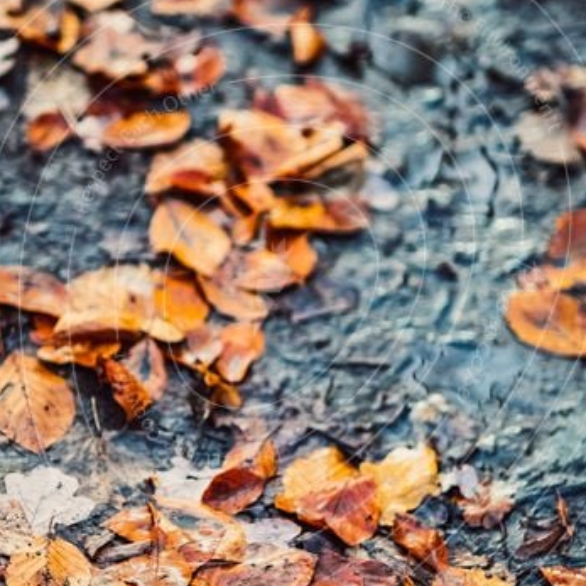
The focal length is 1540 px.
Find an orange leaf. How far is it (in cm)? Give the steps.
Location: (331, 495)
Edge pixels: (286, 470), (377, 522)
Span in pixels = √((377 − 286)² + (522 − 470)²) = 105 px
True span ≈ 6.6 cm
Depth = focal length × true span ÷ span in pixels = 1540 × 6.6 ÷ 105 = 96.8 cm
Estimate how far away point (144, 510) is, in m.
0.96
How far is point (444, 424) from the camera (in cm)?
100.8
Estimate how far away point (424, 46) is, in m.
1.14
